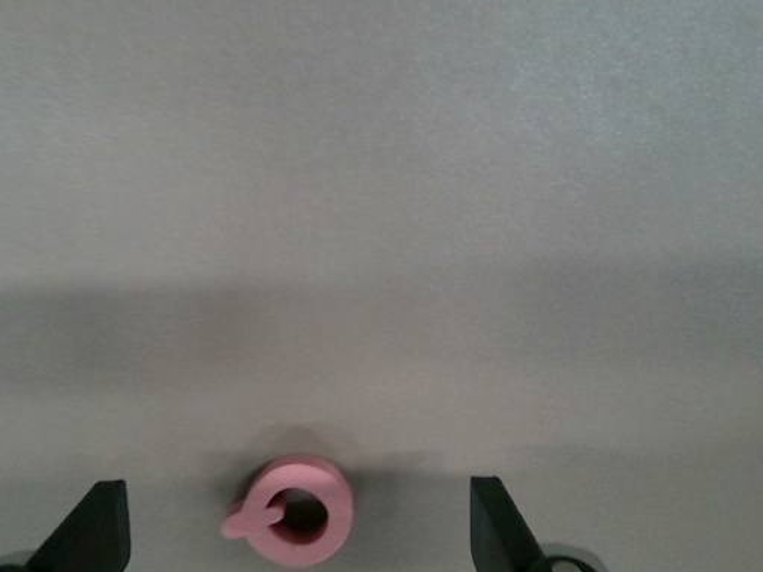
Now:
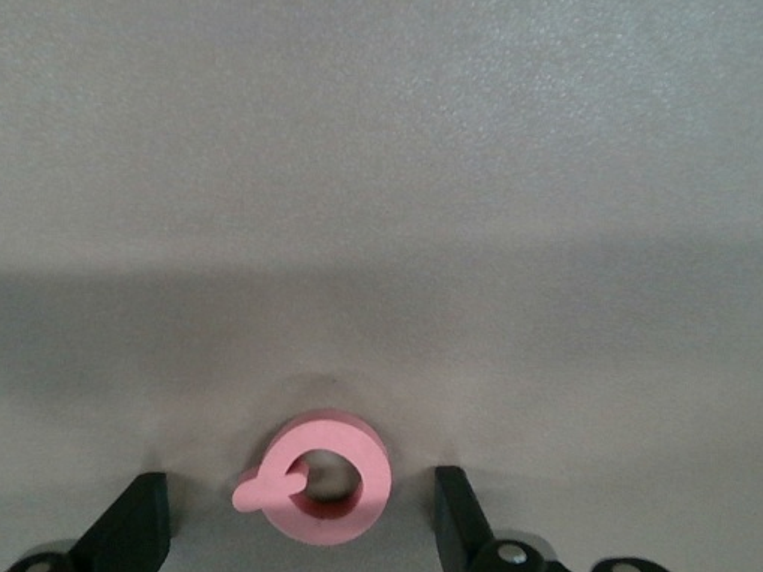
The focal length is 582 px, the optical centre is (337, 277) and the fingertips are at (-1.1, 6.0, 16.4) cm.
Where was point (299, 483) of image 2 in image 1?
[279, 514]
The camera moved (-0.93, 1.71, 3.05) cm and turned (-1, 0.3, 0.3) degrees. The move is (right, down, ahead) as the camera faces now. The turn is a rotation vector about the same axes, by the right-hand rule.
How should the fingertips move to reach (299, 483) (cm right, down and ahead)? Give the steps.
Match in image 1: (279, 514)
Lens distortion: small, but the shift is too small to rely on once the turn is undone
Estimated depth ≈ 14.2 cm
Right of the camera = (x − centre x) × depth ÷ focal length = (299 − 337) × 14.2 ÷ 582 = -0.9 cm
Down from the camera = (y − centre y) × depth ÷ focal length = (483 − 277) × 14.2 ÷ 582 = 5.0 cm
Offset = (right, down, depth) − fingertips = (-0.9, 5.0, 14.2) − (-1.1, 6.0, 16.4) = (0.2, -1.0, -2.2) cm
Between the fingers? maybe
